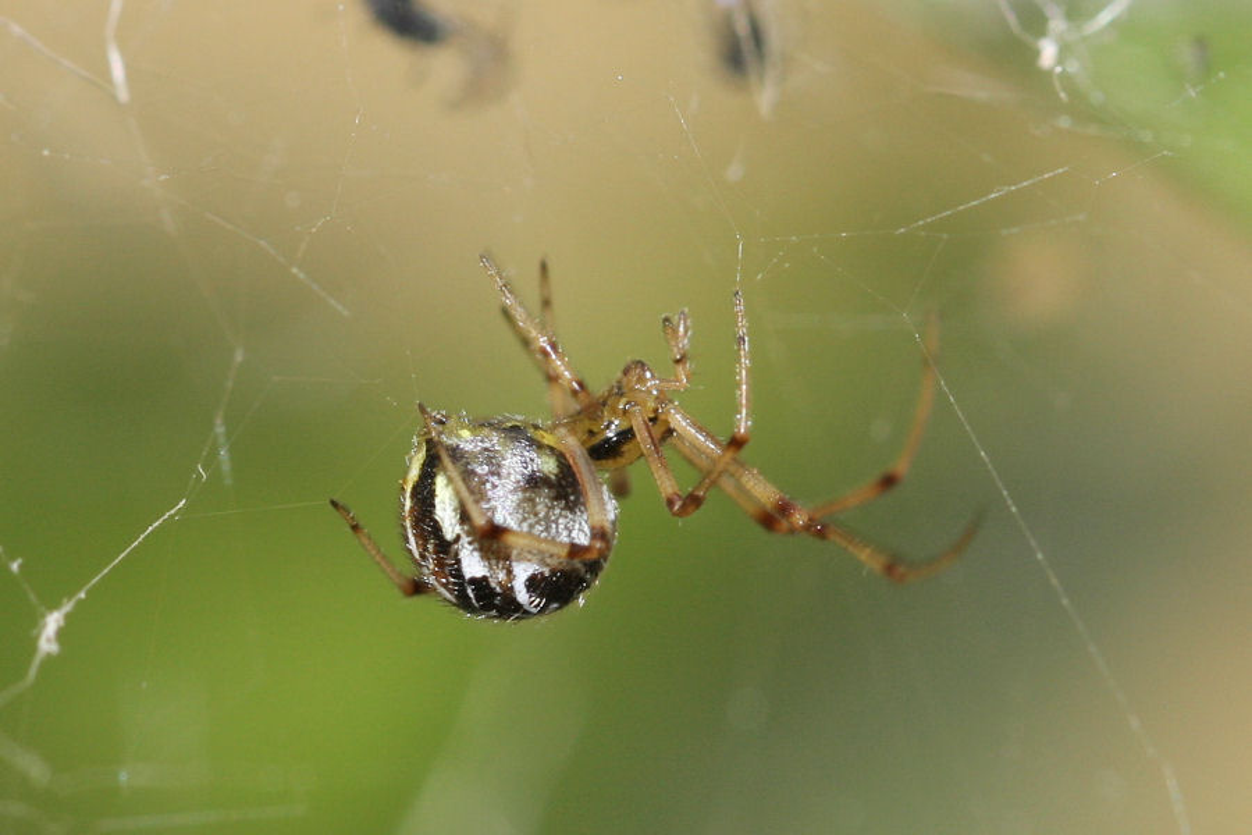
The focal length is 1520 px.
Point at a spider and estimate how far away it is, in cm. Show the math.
Position in the image: (554, 494)
Endpoints: (337, 505), (921, 433)
Span in pixels = sqrt((921 - 337)**2 + (505 - 433)**2) = 588 px
Real span ~ 1.0 cm
Depth = focal length * real span / span in pixels = 1520 * 1.0 / 588 = 2.6 cm
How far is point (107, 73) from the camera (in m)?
0.032
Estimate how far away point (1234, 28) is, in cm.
2.2
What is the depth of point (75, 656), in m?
0.033
